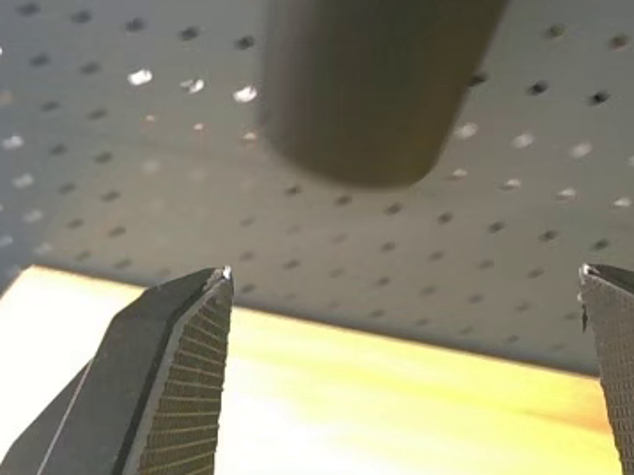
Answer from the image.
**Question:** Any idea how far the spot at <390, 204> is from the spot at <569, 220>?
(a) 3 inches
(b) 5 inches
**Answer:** a

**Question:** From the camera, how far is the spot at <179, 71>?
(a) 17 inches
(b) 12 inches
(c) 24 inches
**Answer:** b

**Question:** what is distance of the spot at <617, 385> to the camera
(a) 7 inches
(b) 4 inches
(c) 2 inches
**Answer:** b

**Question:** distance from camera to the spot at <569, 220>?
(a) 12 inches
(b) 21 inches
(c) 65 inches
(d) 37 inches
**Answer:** a

